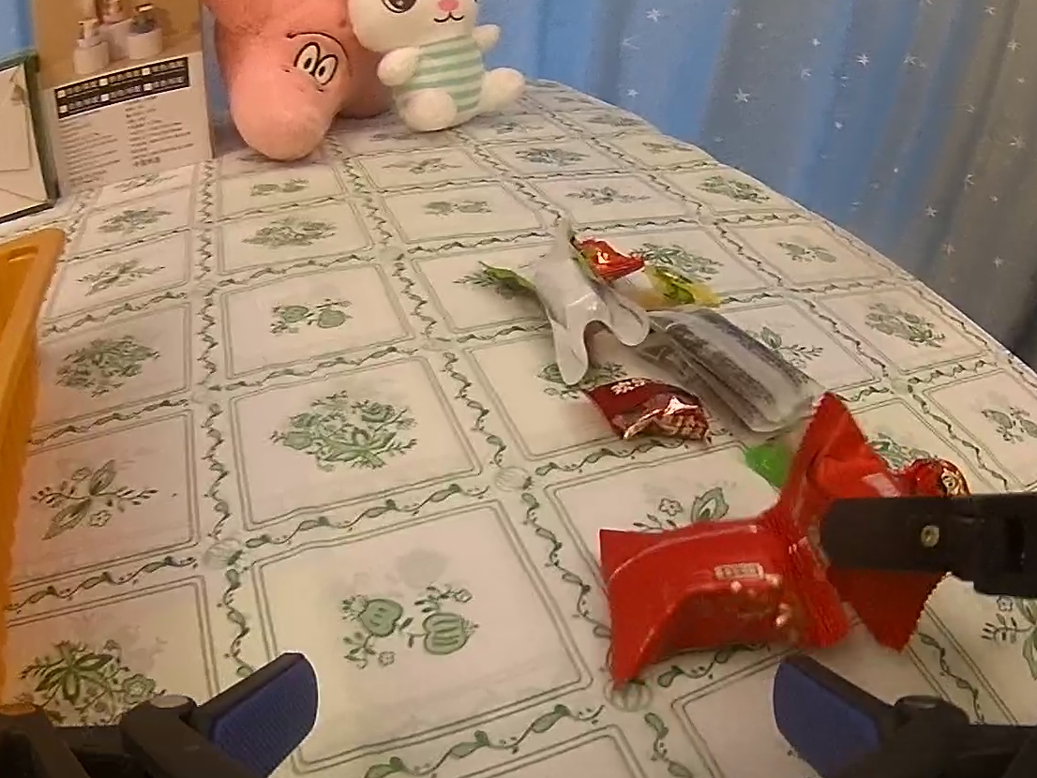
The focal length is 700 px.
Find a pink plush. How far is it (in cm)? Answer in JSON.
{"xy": [295, 65], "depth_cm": 44.7}
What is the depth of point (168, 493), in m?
0.225
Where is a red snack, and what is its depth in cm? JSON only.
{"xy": [639, 407], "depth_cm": 25.6}
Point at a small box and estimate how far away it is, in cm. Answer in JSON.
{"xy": [119, 39], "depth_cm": 36.6}
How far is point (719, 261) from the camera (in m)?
0.386
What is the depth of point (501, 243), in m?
0.369
